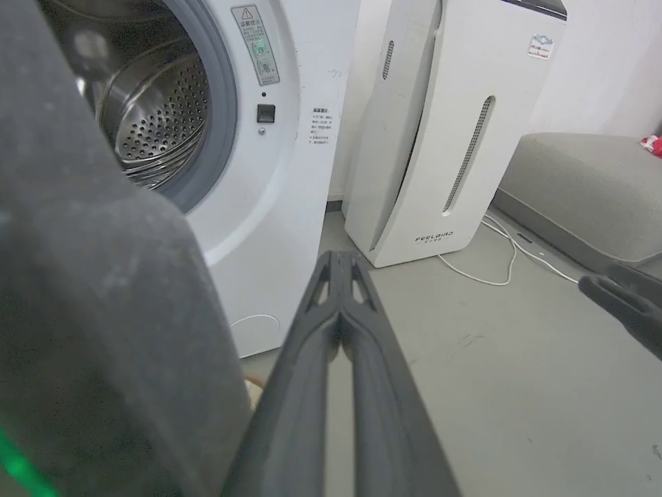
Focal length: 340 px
Any idea how far the point at x=186, y=198 is from the point at x=477, y=416? [cm] Answer: It comes to 66.5 centimetres.
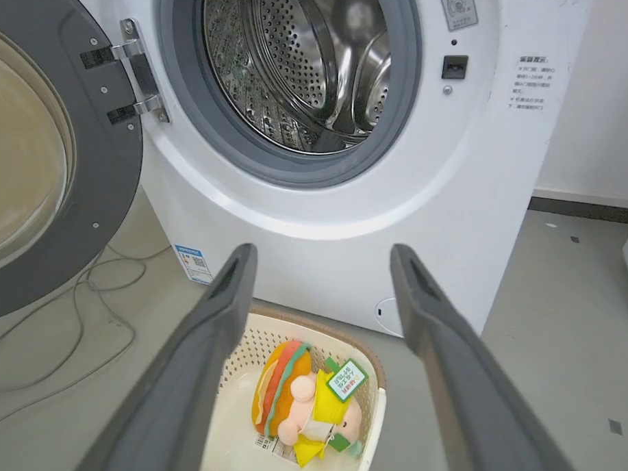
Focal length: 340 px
Any idea how far the point at x=7, y=349 is from the point at x=112, y=29? [cm] Answer: It comes to 73.5 centimetres.
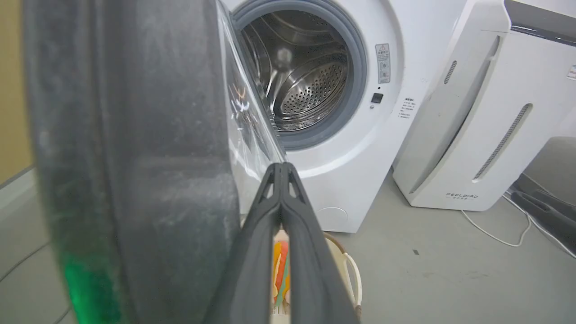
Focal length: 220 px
Any idea how far the point at x=413, y=199 is from the point at x=417, y=56? [cm] Answer: It comes to 67.2 centimetres.
